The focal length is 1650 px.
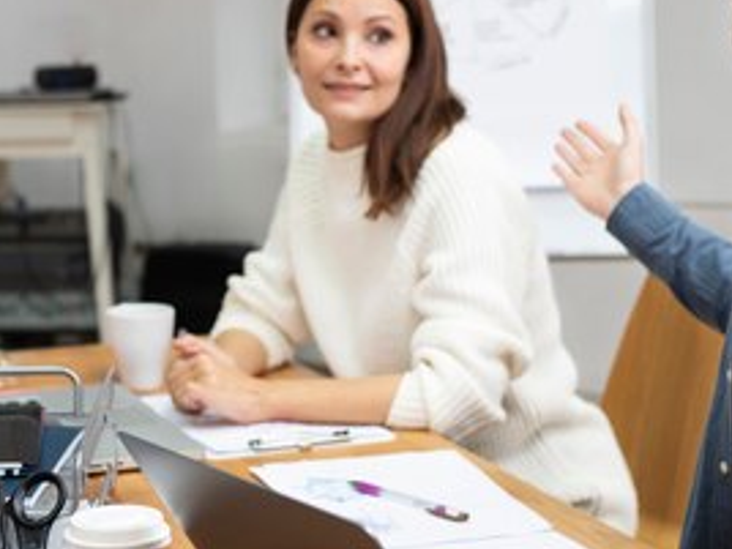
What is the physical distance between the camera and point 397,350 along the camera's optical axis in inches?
92.1

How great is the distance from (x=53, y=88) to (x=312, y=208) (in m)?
2.78

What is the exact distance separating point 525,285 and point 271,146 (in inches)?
124

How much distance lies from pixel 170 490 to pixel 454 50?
209 cm

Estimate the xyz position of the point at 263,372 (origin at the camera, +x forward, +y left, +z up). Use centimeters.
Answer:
(241, 15, -14)

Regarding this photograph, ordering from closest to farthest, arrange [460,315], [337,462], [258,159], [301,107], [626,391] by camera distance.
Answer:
[337,462] < [460,315] < [626,391] < [301,107] < [258,159]

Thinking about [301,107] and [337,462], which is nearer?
[337,462]

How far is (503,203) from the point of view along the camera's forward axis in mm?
2256

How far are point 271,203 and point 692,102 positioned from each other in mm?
1727

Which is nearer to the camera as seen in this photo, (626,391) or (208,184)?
(626,391)

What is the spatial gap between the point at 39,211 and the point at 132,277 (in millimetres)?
404

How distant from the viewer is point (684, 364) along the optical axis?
2384mm

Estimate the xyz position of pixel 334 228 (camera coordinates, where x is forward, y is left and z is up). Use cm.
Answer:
(238, 5, 7)

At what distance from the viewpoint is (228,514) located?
1.15 m

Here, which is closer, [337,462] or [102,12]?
[337,462]

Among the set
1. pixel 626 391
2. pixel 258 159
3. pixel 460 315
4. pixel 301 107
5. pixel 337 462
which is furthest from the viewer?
pixel 258 159

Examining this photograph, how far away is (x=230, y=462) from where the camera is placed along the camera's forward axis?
1802 millimetres

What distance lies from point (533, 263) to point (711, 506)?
2.19 ft

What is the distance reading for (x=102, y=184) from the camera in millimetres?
5045

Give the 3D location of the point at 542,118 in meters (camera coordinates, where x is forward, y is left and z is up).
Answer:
(3.21, -0.34, 0.30)

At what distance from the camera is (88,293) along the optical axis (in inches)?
200

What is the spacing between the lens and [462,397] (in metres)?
2.03

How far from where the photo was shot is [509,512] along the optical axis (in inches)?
62.6
